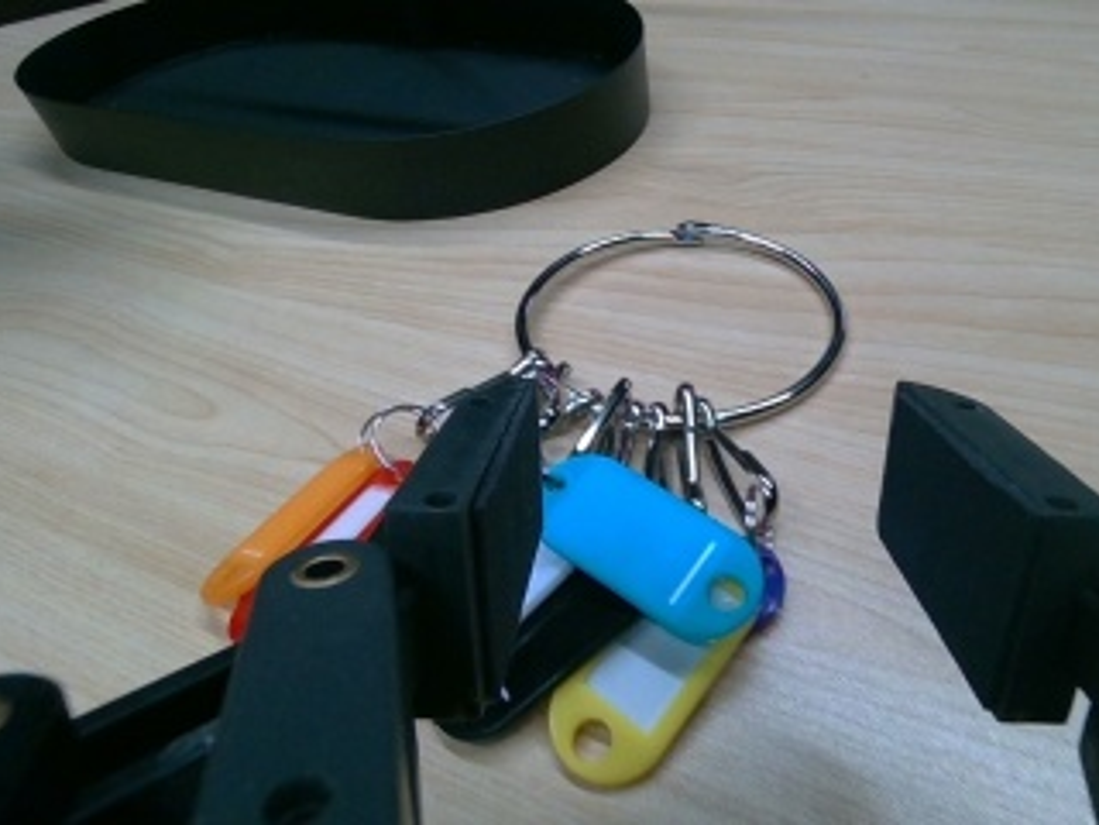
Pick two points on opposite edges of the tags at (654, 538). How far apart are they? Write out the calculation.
Physical size ~ 2.1 cm
Edge pixels: (619, 596), (679, 500)
Size in pixels = sqrt((679 - 619)**2 + (596 - 500)**2) = 113 px
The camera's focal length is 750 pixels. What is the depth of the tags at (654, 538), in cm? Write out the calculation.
Distance = focal length * physical size / size in pixels = 750 * 2.1 / 113 = 13.9 cm
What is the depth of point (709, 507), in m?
0.162
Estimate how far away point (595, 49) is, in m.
0.341
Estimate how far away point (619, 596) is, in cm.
13.3
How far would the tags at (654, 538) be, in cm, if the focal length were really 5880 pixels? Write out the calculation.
Distance = focal length * physical size / size in pixels = 5880 * 2.1 / 113 = 109.3 cm
